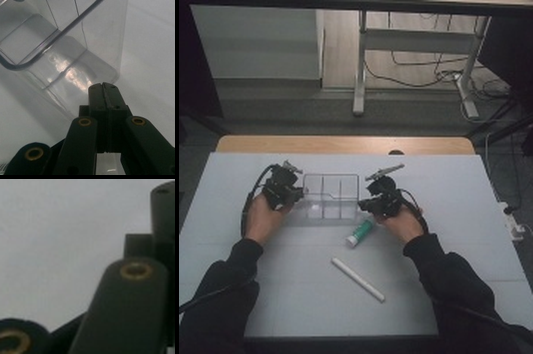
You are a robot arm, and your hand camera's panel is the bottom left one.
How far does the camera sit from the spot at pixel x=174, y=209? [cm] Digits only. 9.8
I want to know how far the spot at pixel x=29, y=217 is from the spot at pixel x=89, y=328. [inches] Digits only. 3.0
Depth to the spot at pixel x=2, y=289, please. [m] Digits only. 0.127
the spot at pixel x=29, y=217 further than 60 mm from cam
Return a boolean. True
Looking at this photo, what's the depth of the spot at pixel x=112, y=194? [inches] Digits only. 5.2
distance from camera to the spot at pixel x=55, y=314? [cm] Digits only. 12.2
